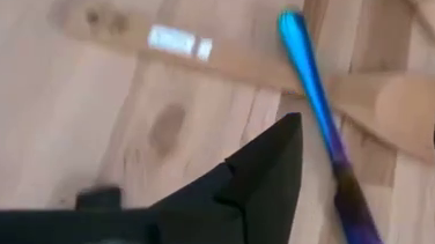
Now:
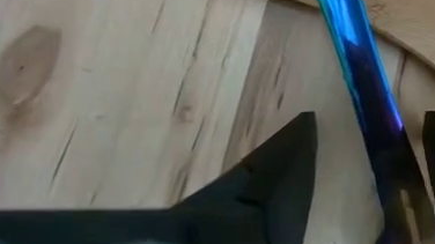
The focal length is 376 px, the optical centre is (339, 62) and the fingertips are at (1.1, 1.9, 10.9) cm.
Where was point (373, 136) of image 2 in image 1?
[332, 150]
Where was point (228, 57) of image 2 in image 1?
[264, 118]
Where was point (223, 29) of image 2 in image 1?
[261, 106]
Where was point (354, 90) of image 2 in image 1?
[323, 132]
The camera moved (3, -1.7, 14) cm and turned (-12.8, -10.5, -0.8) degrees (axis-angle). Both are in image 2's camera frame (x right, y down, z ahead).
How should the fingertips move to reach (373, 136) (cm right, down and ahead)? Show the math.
Match in image 1: (332, 150)
Lens distortion: small
Corrected for the turn = (332, 150) rotated by (12.8, 10.5, 0.8) degrees = (400, 65)
Shift in y = 65 − 136 = -71 px
Pixels from centre = 65 − 62 = 3 px
Depth = (focal length × move down − pixels from centre × move ahead) ÷ shift = (376 × (-1.7) − 3 × 14) ÷ (-71) = (-639.2 − 42) ÷ (-71) = -681.2 ÷ (-71) = 9.6 cm
Right of the camera = (x − centre x) × depth ÷ focal length = (373 − 339) × 9.6 ÷ 376 = 0.9 cm
Down from the camera = (y − centre y) × depth ÷ focal length = (136 − 62) × 9.6 ÷ 376 = 1.9 cm
From the fingertips = (right, down, depth) − fingertips = (0.9, 1.9, 9.6) − (1.1, 1.9, 10.9) = (-0.2, 0.0, -1.3) cm
Would closing now pinch that exact spot? yes
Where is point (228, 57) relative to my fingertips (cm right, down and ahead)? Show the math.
Match in image 1: (264, 118)
Lens distortion: small
Corrected for the turn = (264, 118) rotated by (12.8, 10.5, 0.8) degrees = (334, 32)
Shift in x = 334 − 228 = 106 px
Pixels from centre = 334 − 339 = -5 px
Depth = (focal length × move right − pixels from centre × move ahead) ÷ shift = (376 × 3 − (-5) × 14) ÷ 106 = (1128 − (-70)) ÷ 106 = 1198 ÷ 106 = 11.3 cm
Right of the camera = (x − centre x) × depth ÷ focal length = (228 − 339) × 11.3 ÷ 376 = -3.3 cm
Down from the camera = (y − centre y) × depth ÷ focal length = (57 − 62) × 11.3 ÷ 376 = -0.2 cm
From the fingertips = (right, down, depth) − fingertips = (-3.3, -0.2, 11.3) − (1.1, 1.9, 10.9) = (-4.4, -2.1, 0.4) cm
Would closing now pinch that exact spot? maybe
